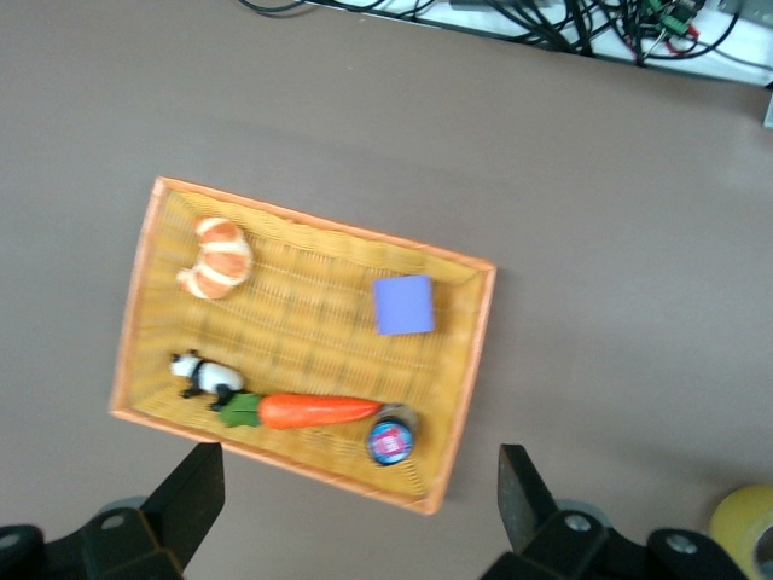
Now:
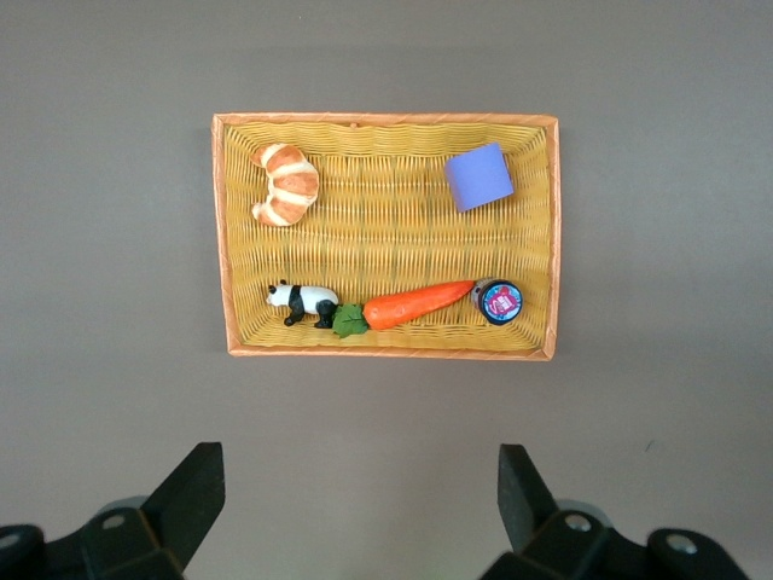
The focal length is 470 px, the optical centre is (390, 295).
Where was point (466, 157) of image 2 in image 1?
[393, 282]
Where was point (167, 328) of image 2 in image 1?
[71, 364]
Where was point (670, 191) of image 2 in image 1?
[611, 363]
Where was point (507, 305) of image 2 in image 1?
[394, 447]
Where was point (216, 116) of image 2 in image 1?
[160, 179]
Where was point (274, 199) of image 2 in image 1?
[199, 271]
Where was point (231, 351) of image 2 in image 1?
[113, 411]
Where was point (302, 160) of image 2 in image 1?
[237, 240]
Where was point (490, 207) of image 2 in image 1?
[416, 334]
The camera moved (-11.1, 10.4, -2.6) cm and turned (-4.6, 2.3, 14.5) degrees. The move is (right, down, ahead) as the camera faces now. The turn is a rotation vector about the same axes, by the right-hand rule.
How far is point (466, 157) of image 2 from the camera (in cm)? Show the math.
In image 1: (393, 282)
Lens distortion: small
Without the rotation = (393, 282) rotated by (4.6, -2.3, -14.5) degrees = (366, 246)
Shift in x = 366 − 466 = -100 px
Pixels from centre = 366 − 390 = -24 px
Depth = (focal length × move right − pixels from centre × move ahead) / shift = (470 × (-11.1) − (-24) × (-2.6)) / (-100) = (-5217 − 62.4) / (-100) = -5279.4 / (-100) = 52.8 cm
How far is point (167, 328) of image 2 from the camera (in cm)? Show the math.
In image 1: (71, 364)
Lens distortion: small
Without the rotation = (71, 364) rotated by (4.6, -2.3, -14.5) degrees = (71, 408)
Shift in x = 71 − 167 = -96 px
Pixels from centre = 71 − 390 = -319 px
Depth = (focal length × move right − pixels from centre × move ahead) / shift = (470 × (-11.1) − (-319) × (-2.6)) / (-96) = (-5217 − 829.4) / (-96) = -6046.4 / (-96) = 63.0 cm
